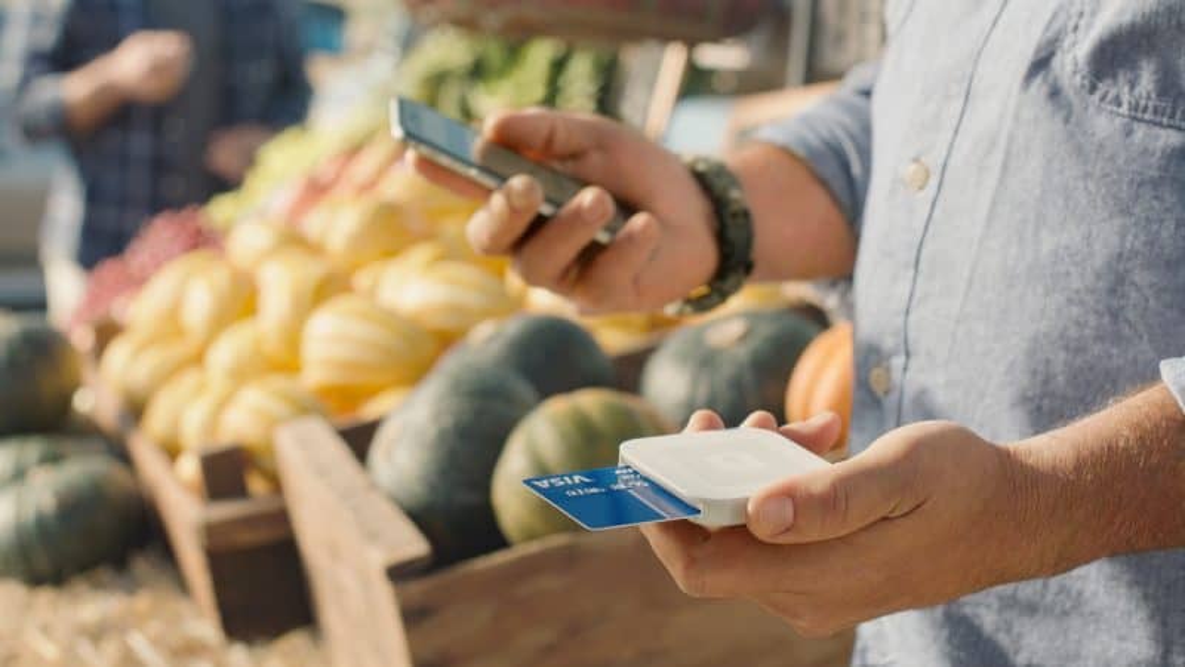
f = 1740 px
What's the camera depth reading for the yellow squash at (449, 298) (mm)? approx. 1448 mm
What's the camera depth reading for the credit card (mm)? approx. 719 mm
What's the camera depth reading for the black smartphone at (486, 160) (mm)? approx. 957 mm
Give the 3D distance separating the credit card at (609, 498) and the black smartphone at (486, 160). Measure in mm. approx. 296 mm
